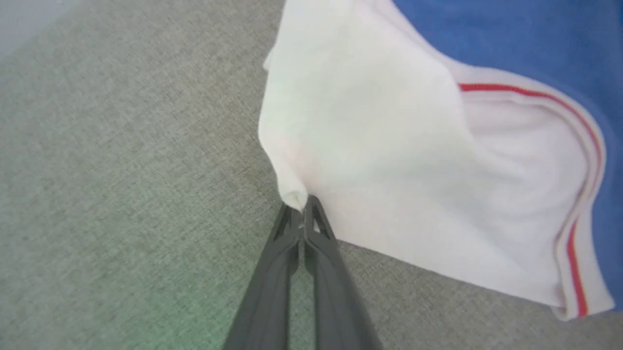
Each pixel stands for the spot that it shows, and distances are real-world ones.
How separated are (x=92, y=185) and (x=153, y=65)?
0.186 feet

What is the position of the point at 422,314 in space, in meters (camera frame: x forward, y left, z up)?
(0.088, -0.042, -0.054)

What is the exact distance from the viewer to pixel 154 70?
0.341 feet

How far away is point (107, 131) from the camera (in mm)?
98

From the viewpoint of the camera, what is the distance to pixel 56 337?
0.081 metres

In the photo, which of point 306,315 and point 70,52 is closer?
point 306,315

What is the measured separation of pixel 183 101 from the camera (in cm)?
10.0

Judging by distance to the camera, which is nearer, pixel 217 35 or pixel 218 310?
pixel 218 310

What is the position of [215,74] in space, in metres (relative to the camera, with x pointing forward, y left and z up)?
(0.103, 0.041, 0.041)

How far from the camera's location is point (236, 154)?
9.5 cm

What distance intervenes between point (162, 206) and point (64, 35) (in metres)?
0.105

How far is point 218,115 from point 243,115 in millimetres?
10

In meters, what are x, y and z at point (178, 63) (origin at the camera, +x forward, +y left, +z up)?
(0.104, 0.058, 0.047)

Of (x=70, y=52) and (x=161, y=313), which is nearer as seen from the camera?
(x=161, y=313)

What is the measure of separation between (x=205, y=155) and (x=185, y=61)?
46 millimetres

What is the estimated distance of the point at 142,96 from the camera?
0.101 metres

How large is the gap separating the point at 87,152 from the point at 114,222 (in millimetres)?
33

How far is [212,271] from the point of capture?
0.281 ft

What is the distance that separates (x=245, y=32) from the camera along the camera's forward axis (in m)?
0.107

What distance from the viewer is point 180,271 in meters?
0.086
